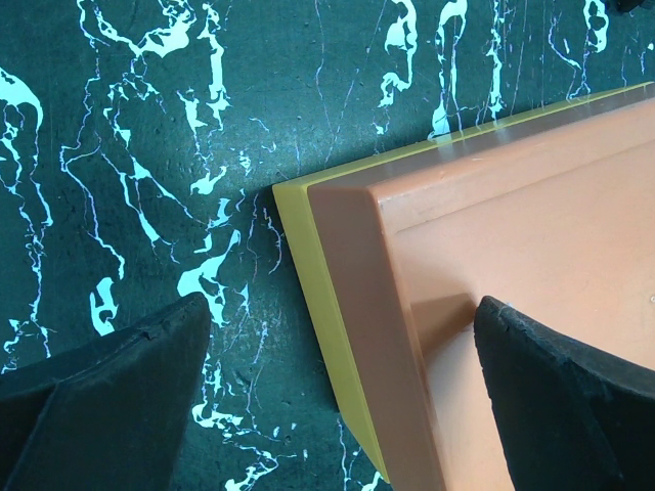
The picture puts the spot at column 353, row 352 at a depth of 185 millimeters.
Along the camera's viewing axis, the spot at column 382, row 137 is 284 millimeters out.
The scene depth at the spot at column 179, row 403 is 123 millimeters.
From the lens, the spot at column 524, row 131 is about 167 millimeters away.
From the lens, the spot at column 197, row 113 is about 247 millimeters away.
The spot at column 113, row 183 lies at roughly 239 millimeters from the camera.
The estimated distance from the spot at column 113, row 183 to the spot at column 179, row 403 is 157 millimeters.
